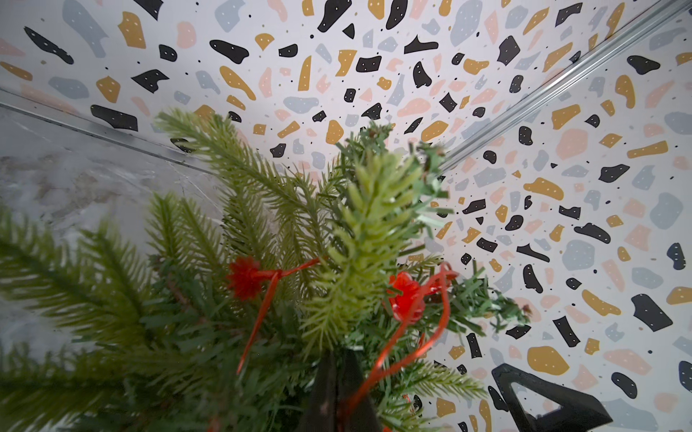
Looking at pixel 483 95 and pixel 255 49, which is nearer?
pixel 255 49

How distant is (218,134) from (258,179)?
26mm

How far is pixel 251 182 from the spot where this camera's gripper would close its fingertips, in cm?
8.9

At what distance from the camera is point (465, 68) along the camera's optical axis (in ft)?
1.549

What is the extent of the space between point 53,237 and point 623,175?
0.925 metres

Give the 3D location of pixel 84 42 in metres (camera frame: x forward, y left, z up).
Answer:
(0.309, 0.327, 0.218)

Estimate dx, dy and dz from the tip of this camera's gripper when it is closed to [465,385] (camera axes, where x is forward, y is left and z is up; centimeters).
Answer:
(3.7, -6.8, -3.2)

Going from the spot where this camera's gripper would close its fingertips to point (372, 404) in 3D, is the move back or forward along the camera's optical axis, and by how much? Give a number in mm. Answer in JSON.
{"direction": "back", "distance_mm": 29}

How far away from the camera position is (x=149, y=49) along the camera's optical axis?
331mm

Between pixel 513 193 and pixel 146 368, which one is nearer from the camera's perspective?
pixel 146 368

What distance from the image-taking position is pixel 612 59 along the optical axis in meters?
0.508

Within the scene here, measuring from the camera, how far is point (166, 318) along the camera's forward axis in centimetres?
10.1

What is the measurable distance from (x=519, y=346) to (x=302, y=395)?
62.8 cm

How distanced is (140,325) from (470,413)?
729 millimetres

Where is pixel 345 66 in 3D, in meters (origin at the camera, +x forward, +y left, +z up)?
(0.415, -0.006, 0.253)

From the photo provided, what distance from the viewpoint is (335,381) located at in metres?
0.078

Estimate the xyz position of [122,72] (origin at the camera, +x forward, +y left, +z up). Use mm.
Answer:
(345, 312, 203)

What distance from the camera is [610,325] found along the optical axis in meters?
0.460

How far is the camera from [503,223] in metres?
0.598

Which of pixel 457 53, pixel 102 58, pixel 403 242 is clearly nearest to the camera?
pixel 403 242

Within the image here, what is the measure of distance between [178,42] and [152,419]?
1.359ft

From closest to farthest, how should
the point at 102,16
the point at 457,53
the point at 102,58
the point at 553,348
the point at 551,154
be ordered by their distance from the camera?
the point at 102,16 → the point at 102,58 → the point at 457,53 → the point at 553,348 → the point at 551,154

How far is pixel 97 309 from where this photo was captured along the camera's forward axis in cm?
9.6

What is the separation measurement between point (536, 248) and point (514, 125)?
290mm

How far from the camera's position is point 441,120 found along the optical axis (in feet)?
1.877

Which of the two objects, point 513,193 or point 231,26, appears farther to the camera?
point 513,193

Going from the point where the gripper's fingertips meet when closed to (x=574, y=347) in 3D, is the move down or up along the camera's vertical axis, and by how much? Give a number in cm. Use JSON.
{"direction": "down", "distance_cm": 17.9}
